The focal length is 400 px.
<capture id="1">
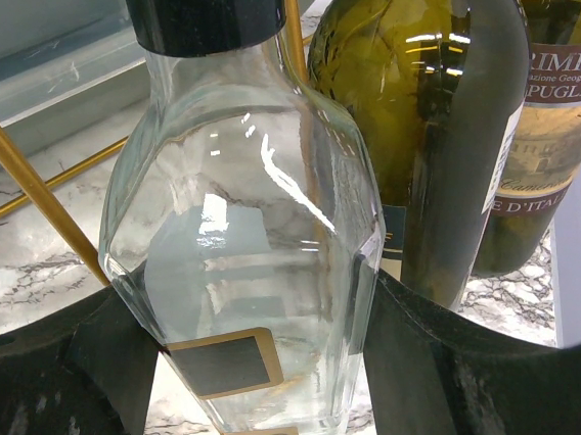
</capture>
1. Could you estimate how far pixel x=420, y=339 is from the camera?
7.5 cm
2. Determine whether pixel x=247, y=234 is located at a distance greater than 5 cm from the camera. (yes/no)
yes
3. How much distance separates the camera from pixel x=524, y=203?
22.2 cm
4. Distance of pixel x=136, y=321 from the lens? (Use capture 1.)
10.5 cm
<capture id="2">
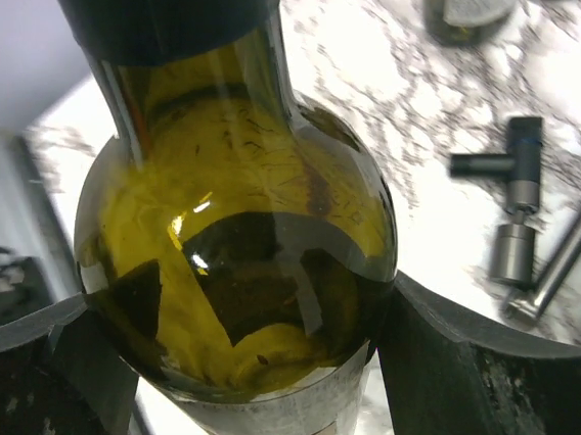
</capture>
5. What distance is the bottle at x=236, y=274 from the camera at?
7.7 cm
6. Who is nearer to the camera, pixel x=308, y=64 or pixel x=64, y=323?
pixel x=64, y=323
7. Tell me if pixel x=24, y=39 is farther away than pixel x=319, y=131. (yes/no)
yes
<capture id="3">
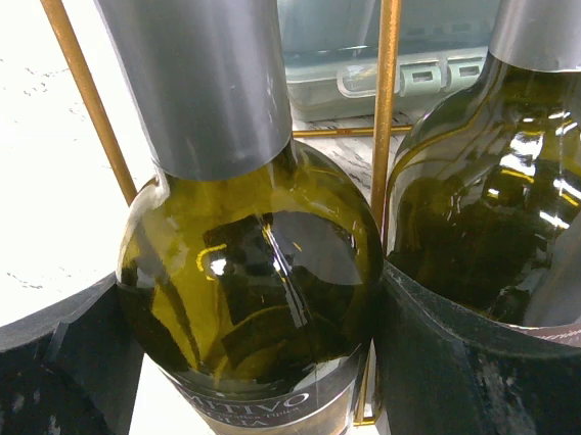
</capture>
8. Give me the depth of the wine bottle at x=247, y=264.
9.2 cm
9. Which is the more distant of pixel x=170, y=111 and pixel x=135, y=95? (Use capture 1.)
pixel x=135, y=95
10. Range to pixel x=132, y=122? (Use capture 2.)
6.8 cm
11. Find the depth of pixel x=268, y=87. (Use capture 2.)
6.9 cm
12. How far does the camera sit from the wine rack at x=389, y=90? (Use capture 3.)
11.1 cm
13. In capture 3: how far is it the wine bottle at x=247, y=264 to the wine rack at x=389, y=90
6.2 cm
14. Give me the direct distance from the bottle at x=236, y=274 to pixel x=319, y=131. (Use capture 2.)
3.5 cm
